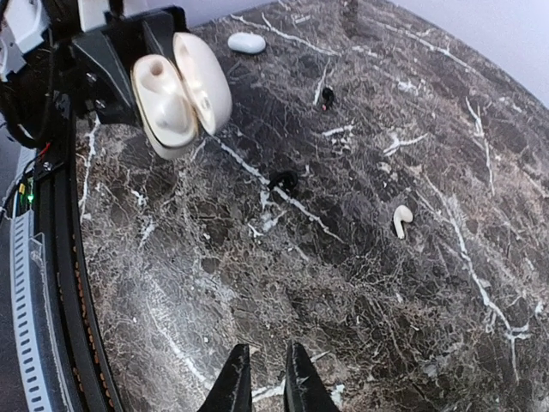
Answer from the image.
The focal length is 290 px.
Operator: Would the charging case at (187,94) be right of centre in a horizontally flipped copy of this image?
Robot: yes
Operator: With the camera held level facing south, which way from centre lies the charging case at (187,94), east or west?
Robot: east
